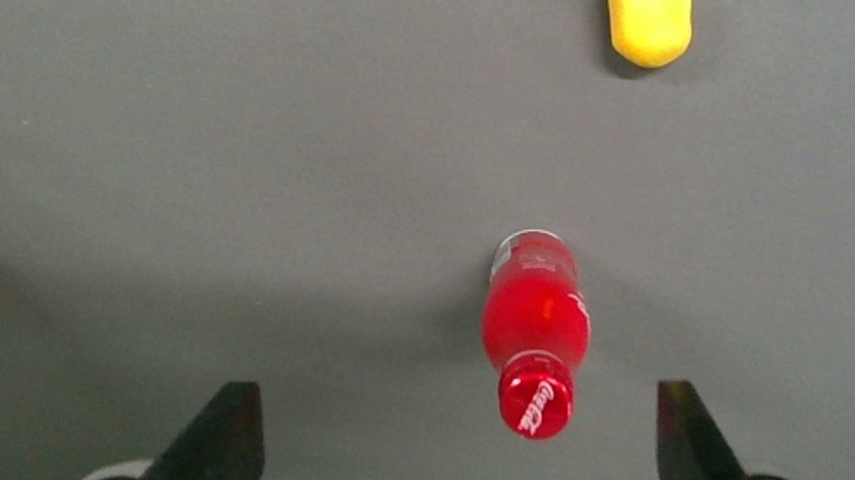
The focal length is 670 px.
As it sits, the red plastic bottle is 7.3 inches tall.
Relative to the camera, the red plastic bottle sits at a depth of 11.4 inches.
